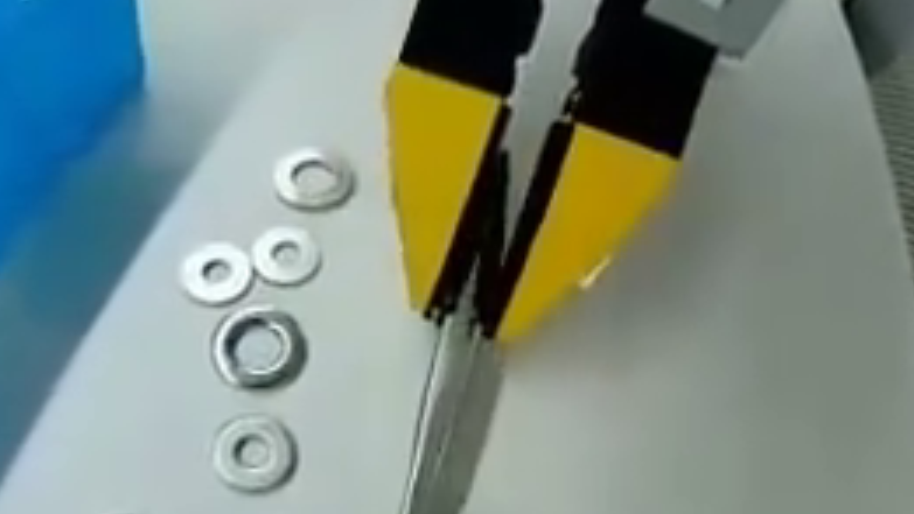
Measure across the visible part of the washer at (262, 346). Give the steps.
Physical span ≈ 2.0 cm
Edge pixels: (212, 359), (303, 336)
Span in pixels = √((303 − 212)² + (359 − 336)²) = 94 px
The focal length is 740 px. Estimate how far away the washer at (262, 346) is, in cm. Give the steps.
Distance = focal length × physical span ÷ span in pixels = 740 × 2.0 ÷ 94 = 15.7 cm
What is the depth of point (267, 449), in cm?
13.8
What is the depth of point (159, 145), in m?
0.185
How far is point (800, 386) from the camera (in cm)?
16.0
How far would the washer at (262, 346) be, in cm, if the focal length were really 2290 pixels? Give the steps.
Distance = focal length × physical span ÷ span in pixels = 2290 × 2.0 ÷ 94 = 48.7 cm
